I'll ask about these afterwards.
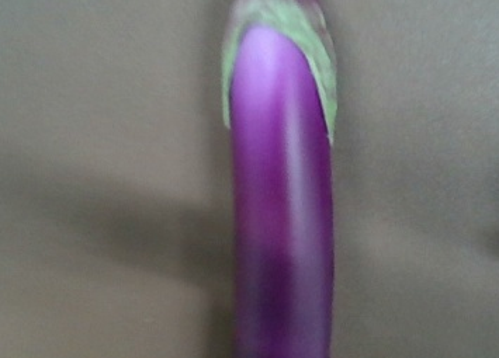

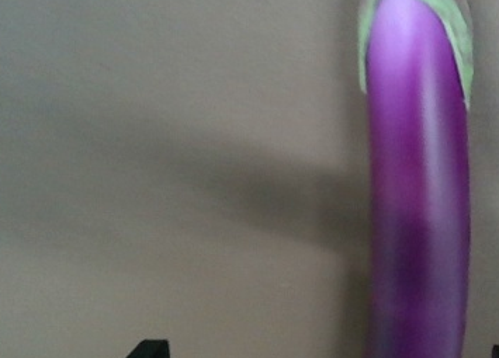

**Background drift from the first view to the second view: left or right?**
Right

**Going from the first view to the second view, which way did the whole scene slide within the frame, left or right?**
Right

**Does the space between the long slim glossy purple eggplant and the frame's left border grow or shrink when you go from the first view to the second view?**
Grow

